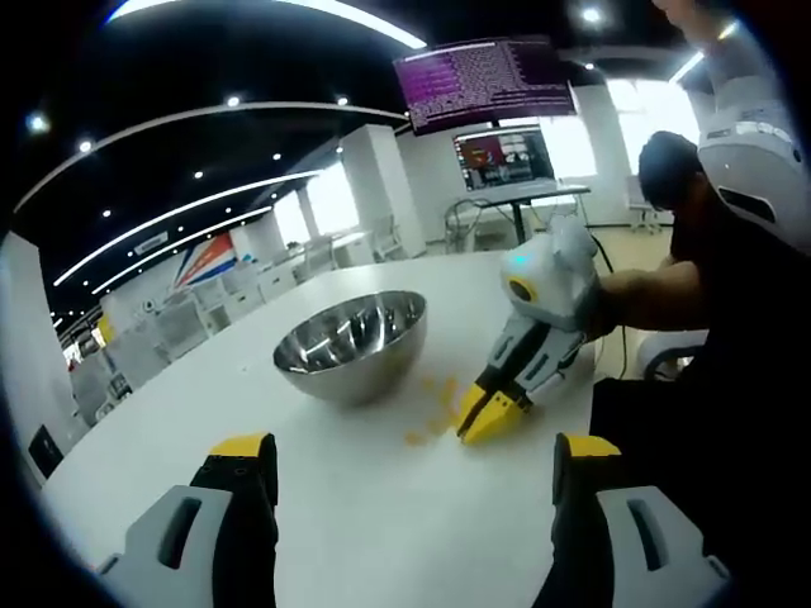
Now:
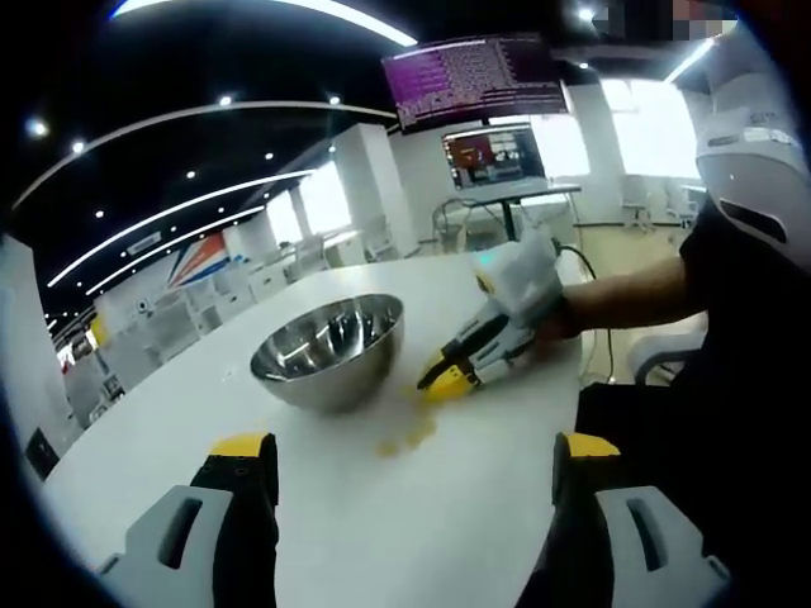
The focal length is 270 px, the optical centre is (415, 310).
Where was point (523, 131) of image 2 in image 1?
[533, 132]
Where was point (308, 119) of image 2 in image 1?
[317, 120]
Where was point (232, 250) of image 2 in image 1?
[240, 250]
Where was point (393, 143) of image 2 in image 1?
[401, 144]
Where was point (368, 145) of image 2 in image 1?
[375, 145]
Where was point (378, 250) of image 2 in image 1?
[386, 250]
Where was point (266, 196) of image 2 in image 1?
[274, 197]
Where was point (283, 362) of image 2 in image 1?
[305, 357]
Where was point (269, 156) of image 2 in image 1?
[277, 157]
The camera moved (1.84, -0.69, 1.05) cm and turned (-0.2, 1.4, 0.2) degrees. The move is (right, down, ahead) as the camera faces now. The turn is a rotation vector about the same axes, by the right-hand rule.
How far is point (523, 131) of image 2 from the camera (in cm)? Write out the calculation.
In image 1: (533, 132)
Lens distortion: too large to triangulate
Depth ≈ 76.9 cm
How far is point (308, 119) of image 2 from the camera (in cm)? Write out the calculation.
In image 1: (317, 120)
Lens distortion: too large to triangulate
Depth ≈ 304.4 cm
